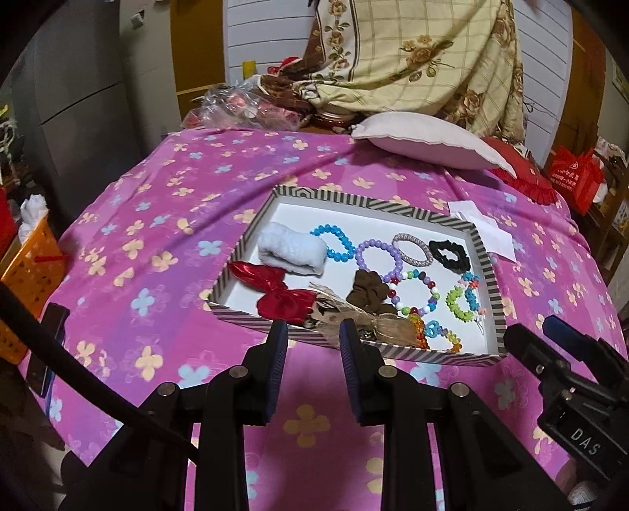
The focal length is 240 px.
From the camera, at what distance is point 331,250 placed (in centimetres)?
31.8

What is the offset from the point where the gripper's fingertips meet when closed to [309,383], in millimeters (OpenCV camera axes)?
(-4, 80, 83)

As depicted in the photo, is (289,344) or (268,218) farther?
(268,218)

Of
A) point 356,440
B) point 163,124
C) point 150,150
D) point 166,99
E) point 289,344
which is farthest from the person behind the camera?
point 150,150

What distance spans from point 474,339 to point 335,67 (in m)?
1.027

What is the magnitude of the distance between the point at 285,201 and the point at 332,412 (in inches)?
12.55

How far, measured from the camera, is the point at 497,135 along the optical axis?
0.731 m

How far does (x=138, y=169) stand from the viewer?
1.736 ft

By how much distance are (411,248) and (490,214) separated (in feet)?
0.919

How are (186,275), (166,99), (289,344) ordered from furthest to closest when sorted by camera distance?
(166,99) > (186,275) > (289,344)

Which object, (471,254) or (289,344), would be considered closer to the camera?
(289,344)

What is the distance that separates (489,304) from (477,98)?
0.895 m

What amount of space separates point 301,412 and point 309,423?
1.3cm

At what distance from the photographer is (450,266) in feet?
1.013

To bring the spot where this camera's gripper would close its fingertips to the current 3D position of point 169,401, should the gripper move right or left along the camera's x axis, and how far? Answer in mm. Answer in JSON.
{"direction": "left", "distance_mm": 46}

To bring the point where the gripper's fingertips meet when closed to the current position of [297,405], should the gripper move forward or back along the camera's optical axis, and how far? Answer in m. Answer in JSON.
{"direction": "forward", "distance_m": 0.068}

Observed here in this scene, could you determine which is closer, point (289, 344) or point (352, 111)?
point (289, 344)

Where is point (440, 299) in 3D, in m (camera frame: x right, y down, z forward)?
(0.160, 0.045, 0.277)

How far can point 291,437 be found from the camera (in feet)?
0.580

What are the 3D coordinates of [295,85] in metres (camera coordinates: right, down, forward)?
(-0.075, -0.690, 0.744)

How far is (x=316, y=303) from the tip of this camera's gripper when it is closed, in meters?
0.092

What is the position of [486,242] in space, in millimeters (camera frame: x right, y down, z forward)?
(291, -36, 333)

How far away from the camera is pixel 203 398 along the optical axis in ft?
0.222

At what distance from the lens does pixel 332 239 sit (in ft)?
1.123

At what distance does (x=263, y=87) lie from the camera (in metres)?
0.718

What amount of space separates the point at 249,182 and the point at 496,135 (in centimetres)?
107.1

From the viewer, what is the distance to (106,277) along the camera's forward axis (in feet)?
0.897
